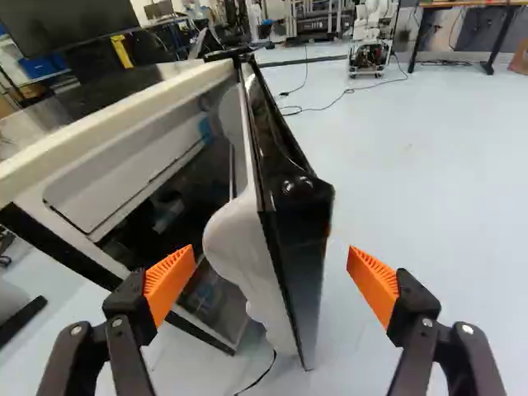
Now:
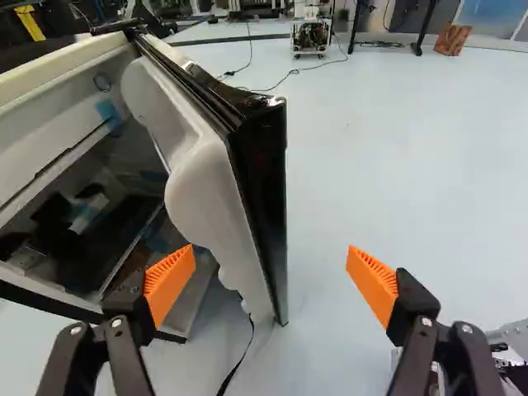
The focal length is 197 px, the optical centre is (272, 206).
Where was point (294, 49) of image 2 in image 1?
[351, 69]
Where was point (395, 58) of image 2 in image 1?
[461, 78]
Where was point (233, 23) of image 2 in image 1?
[289, 48]
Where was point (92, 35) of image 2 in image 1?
[205, 61]
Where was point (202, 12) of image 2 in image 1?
[260, 39]
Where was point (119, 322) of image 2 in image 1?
on the gripper
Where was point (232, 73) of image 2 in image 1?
[286, 94]
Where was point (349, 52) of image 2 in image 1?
[409, 71]
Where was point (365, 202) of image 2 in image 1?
[433, 232]
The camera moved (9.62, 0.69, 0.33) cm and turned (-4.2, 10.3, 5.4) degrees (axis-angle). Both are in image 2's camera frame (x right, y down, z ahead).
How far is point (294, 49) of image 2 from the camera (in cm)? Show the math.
Match in image 1: (351, 69)
Lens distortion: small
Corrected for the turn = (351, 69) rotated by (4.2, -10.3, -5.4) degrees = (302, 49)
Parallax in x = 302 - 294 = 8 px, too small to triangulate
Depth by eye ≈ 275.8 cm
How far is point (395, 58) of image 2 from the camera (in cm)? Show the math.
Match in image 1: (461, 78)
Lens distortion: too large to triangulate
Depth by eye ≈ 256.2 cm
